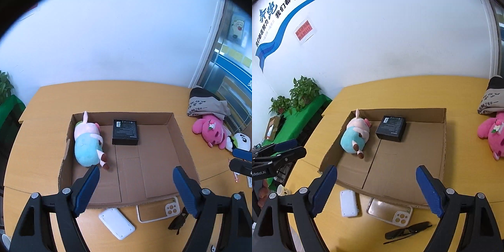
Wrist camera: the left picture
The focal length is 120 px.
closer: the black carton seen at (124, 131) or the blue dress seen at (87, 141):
blue dress
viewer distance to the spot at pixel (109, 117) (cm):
48.6
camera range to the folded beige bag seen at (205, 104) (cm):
57.0
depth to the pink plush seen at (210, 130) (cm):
46.9
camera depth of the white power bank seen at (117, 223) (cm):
25.6
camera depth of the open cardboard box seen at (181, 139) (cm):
42.8
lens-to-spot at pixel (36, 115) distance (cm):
53.4
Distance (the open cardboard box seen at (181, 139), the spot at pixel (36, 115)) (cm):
74.9
